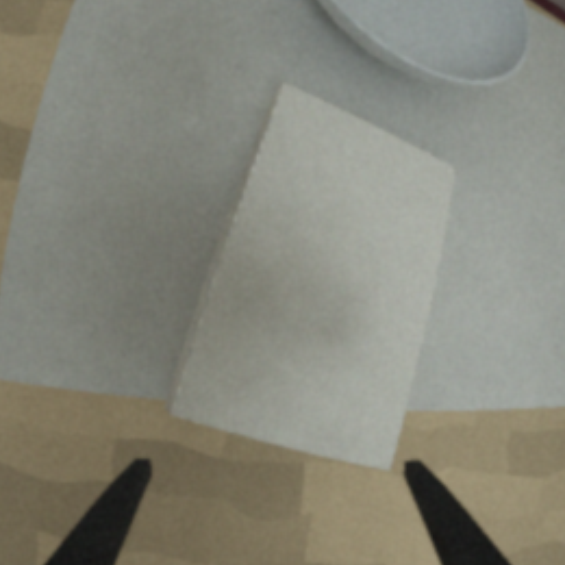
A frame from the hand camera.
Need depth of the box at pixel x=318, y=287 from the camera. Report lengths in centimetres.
22.7
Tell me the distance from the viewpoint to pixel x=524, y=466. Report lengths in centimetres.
28.8
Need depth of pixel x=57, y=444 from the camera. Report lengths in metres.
0.205
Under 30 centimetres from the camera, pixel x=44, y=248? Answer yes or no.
Yes
